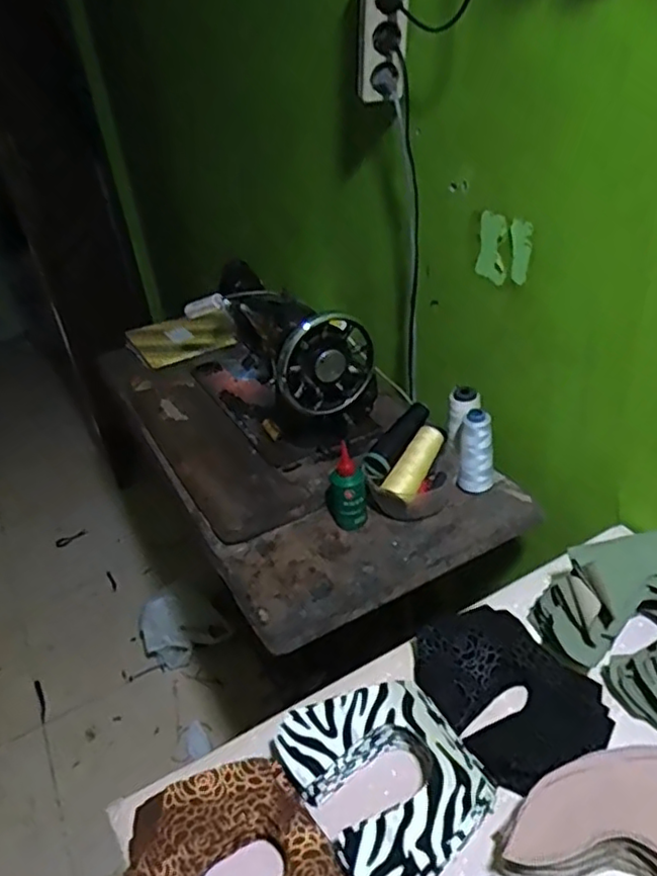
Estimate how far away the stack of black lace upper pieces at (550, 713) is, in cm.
61.5
